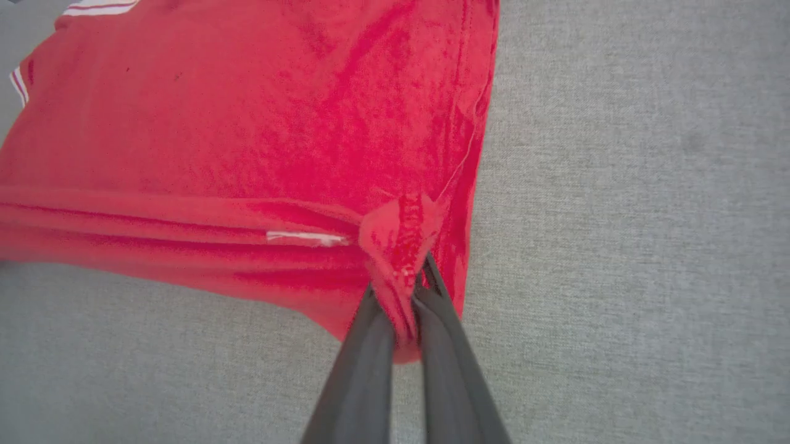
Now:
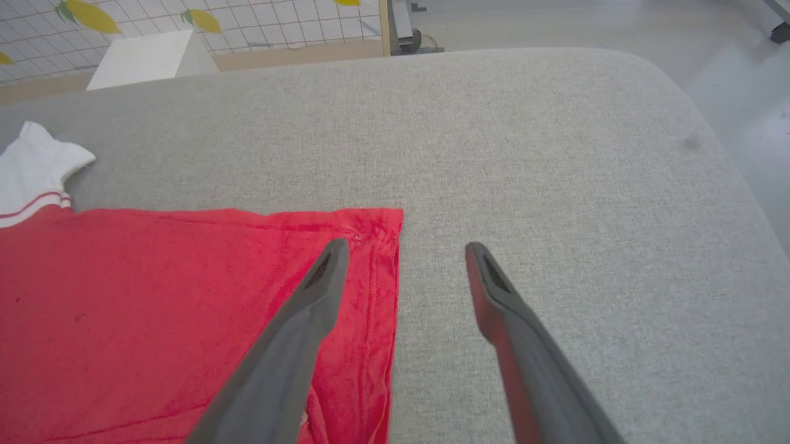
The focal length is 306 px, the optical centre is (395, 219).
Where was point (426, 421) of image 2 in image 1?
[574, 306]
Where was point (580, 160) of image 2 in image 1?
out of view
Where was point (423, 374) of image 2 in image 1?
[576, 251]
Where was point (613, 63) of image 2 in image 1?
out of view
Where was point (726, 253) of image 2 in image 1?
out of view
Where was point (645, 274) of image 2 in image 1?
out of view
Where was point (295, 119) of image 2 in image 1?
out of view
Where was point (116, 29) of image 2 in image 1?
out of view
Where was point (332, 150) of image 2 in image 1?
out of view
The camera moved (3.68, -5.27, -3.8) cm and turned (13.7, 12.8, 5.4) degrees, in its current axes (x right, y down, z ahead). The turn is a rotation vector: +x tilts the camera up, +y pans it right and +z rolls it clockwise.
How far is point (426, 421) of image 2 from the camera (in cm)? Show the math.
In image 1: (574, 306)
Lens distortion: small
With the camera's turn undone = (574, 306) rotated by (-13.7, -12.8, -5.4) degrees = (513, 364)
Parallax in x = 513 − 426 = 87 px
Pixels from centre = 513 − 395 = 118 px
Depth = (focal length × move right − pixels from centre × move ahead) ÷ parallax = (306 × 3.68 − 118 × (-3.8)) ÷ 87 = (1126.08 − (-448.4)) ÷ 87 = 1574.48 ÷ 87 = 18.1 cm
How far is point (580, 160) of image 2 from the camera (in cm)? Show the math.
In image 1: out of view, so can't triangulate
Estimated depth ≈ 25.6 cm
